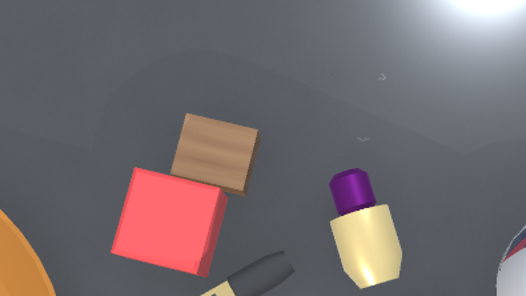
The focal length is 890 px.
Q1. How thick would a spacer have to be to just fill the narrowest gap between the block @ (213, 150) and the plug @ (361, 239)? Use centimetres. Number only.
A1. 2.6

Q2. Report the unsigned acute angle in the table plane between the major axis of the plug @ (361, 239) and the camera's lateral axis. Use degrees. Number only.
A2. 74

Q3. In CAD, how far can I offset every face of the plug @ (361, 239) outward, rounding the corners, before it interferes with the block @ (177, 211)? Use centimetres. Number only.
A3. 3.3

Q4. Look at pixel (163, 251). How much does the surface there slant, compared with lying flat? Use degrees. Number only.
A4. 0

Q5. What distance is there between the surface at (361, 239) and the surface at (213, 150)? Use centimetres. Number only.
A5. 5.6

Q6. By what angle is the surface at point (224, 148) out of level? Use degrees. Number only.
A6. 0

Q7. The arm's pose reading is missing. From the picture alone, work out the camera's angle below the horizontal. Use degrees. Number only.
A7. 78

